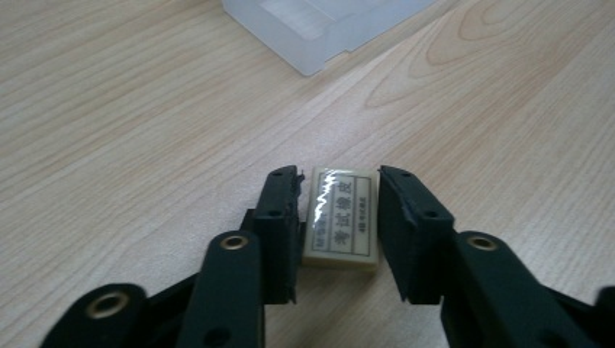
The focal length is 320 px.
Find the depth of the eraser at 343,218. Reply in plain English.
Depth: 9.1 cm.
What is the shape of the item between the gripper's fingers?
A rectangular block.
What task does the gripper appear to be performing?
Grasping a small eraser.
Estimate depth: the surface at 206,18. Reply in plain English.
16.7 cm or so.
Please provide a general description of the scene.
A black two-fingered gripper is positioned around a small, pale object printed with Chinese characters. The object is above a light wooden surface with visible grain. Part of a translucent plastic container is visible near the top of the image.
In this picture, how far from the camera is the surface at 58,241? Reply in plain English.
10.6 cm or so.
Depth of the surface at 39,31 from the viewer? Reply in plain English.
15.7 cm from the camera.
